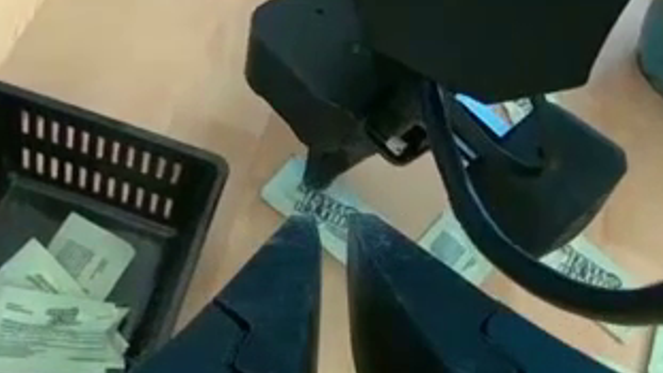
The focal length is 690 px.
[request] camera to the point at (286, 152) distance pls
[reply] Approx. 358mm.
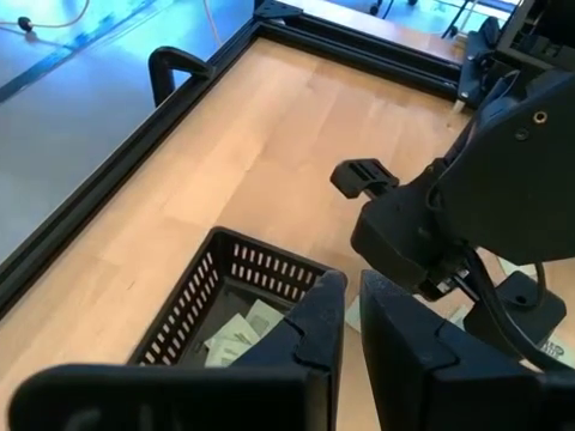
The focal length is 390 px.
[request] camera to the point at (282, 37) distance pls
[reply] Approx. 577mm.
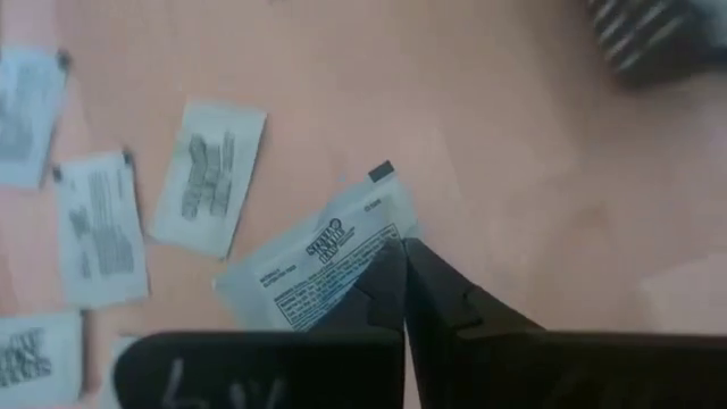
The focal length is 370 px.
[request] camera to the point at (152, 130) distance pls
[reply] Approx. 156mm.
